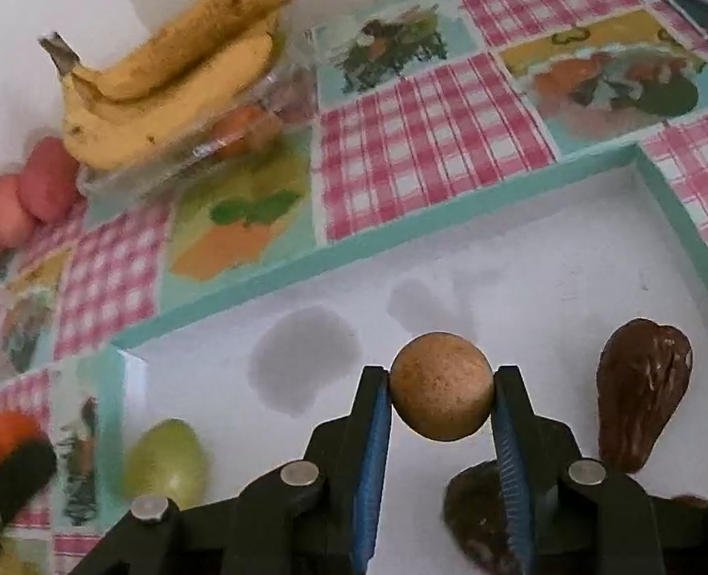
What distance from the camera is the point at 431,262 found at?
22.3cm

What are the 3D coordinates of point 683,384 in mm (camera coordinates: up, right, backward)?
(-35, 109, -137)

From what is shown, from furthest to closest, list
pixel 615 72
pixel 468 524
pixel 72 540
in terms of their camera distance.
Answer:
pixel 72 540 → pixel 615 72 → pixel 468 524

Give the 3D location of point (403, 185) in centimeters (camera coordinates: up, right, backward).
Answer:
(5.3, 2.5, -25.1)

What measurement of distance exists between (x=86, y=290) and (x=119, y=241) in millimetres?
47

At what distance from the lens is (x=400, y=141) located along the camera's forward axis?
0.269 metres

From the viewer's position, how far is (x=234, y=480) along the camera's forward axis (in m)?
0.219

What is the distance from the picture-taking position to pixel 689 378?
13.8 cm

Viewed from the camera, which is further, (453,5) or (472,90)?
(453,5)

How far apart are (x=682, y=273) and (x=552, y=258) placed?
5.7 cm

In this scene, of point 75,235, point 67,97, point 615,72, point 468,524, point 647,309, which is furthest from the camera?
point 75,235

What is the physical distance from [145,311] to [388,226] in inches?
7.00

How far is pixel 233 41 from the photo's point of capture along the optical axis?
0.292 meters

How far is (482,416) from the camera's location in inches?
4.43

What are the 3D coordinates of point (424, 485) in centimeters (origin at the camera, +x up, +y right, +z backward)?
(-7.9, 2.6, -18.3)

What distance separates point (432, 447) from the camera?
188 mm

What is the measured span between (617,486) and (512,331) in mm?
130

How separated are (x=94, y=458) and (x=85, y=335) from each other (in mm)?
91

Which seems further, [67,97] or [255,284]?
[67,97]

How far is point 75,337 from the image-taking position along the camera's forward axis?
0.324 m

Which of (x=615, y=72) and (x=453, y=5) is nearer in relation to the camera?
(x=615, y=72)

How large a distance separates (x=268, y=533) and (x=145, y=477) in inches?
6.51

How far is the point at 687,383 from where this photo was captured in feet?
0.454
